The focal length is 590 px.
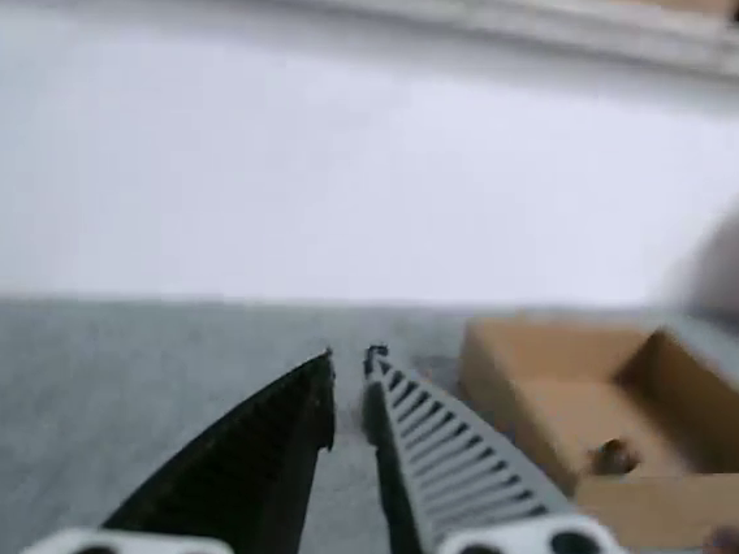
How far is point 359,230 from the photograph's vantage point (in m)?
0.498

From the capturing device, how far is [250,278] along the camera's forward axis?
49.3cm

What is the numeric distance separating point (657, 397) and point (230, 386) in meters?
0.306

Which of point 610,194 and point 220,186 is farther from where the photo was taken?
point 610,194

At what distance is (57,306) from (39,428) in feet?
0.496

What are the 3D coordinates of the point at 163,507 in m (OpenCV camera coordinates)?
(-0.030, 0.034, 0.086)

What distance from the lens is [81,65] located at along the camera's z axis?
0.406 meters

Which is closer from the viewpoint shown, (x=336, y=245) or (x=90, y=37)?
(x=90, y=37)

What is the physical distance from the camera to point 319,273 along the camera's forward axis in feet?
1.655

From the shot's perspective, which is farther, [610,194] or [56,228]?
[610,194]

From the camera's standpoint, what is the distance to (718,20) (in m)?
0.485

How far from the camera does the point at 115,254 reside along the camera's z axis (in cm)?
45.9

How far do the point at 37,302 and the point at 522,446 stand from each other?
1.178 ft

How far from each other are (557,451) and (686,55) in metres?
0.367

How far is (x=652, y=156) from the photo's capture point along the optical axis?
527mm

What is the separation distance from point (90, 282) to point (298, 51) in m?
0.241

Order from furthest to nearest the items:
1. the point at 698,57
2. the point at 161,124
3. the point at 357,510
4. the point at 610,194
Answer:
the point at 610,194, the point at 698,57, the point at 161,124, the point at 357,510

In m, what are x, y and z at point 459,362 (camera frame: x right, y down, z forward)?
(0.065, 0.061, 0.422)

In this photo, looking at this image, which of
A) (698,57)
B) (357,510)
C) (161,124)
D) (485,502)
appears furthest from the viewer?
(698,57)

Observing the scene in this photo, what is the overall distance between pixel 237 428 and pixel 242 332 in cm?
34.1

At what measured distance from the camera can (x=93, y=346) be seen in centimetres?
39.2

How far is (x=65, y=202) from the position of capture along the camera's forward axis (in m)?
0.437

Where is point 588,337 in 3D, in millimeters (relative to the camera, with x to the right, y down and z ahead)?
(158, 44, 424)
